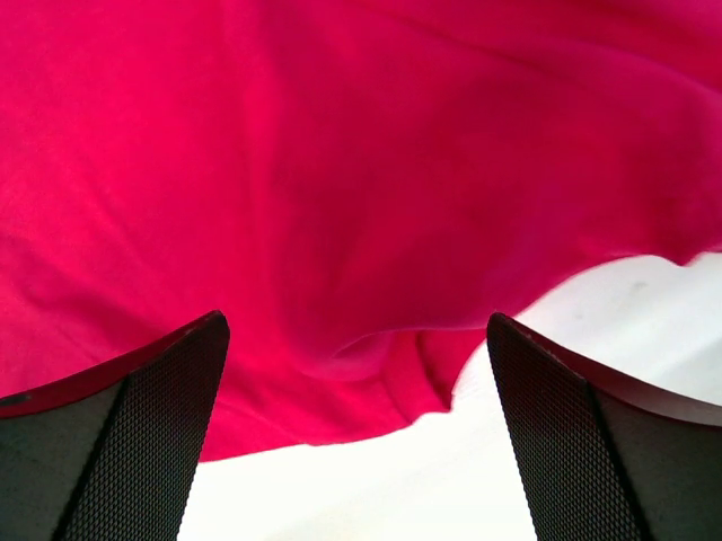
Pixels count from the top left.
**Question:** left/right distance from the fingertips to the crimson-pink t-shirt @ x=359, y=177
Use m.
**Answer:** right 0.001 m

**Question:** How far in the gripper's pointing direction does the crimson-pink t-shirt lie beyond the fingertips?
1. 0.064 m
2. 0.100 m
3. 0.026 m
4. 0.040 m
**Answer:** 1. 0.064 m

